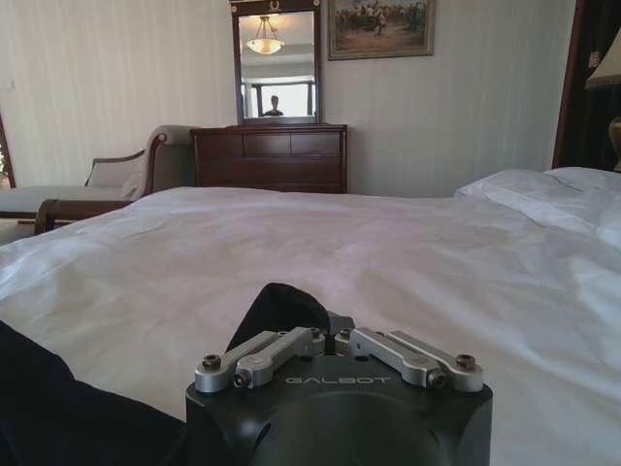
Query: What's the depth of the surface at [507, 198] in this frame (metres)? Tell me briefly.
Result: Looks like 1.02 m.
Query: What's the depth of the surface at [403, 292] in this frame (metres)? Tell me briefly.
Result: Looks like 0.44 m.
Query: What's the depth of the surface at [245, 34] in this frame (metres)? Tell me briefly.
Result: Looks like 3.00 m.
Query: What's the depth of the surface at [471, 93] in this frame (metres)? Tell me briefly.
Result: Looks like 2.91 m.
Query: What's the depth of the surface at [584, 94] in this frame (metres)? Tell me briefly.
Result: Looks like 2.63 m.
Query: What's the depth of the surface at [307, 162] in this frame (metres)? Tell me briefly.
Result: Looks like 2.75 m.
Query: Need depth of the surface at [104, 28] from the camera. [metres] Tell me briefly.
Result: 3.21 m from the camera.
